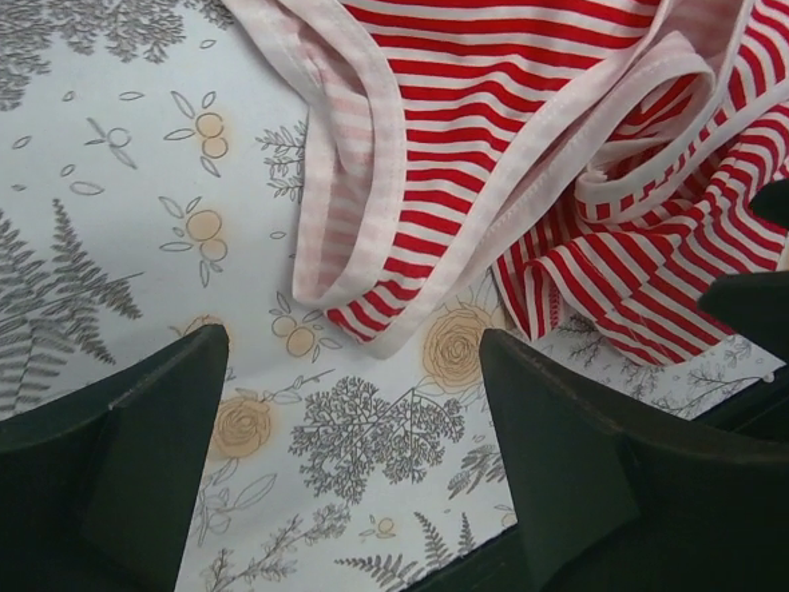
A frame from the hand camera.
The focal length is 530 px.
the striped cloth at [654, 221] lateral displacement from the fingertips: 12.8 centimetres to the right.
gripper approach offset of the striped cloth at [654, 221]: 8.0 centimetres.
